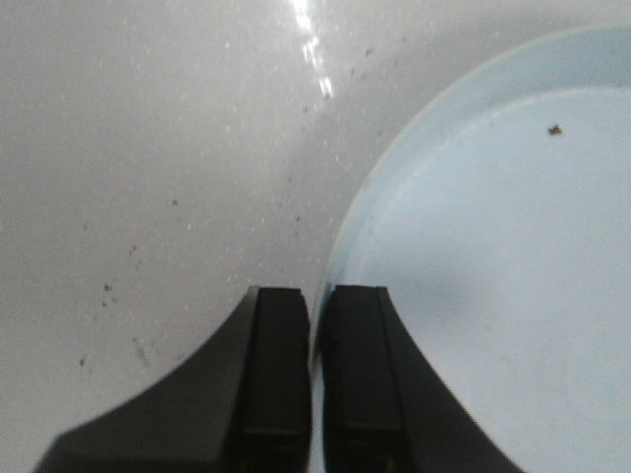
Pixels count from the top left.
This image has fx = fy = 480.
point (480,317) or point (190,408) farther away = point (480,317)
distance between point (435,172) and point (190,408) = 9.6cm
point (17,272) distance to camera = 13.3cm
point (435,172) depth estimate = 14.0cm
